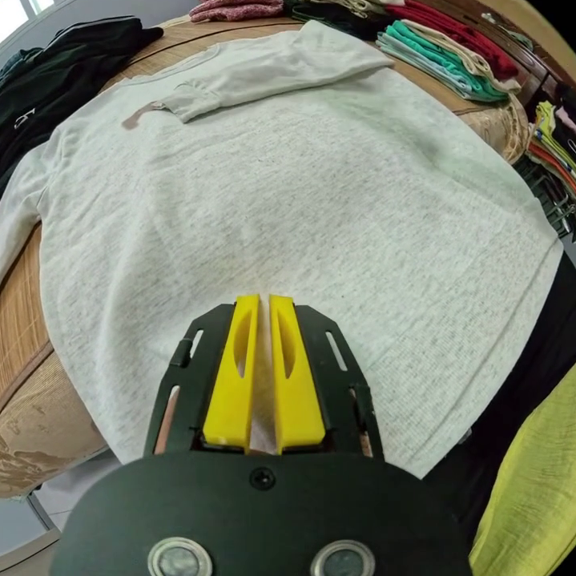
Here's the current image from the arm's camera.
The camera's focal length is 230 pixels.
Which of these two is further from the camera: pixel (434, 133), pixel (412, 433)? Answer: Pixel (434, 133)
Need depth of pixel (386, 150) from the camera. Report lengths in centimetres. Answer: 27.3 cm
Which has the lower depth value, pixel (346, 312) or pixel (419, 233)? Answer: Pixel (346, 312)
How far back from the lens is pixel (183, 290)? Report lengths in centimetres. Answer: 20.3 cm
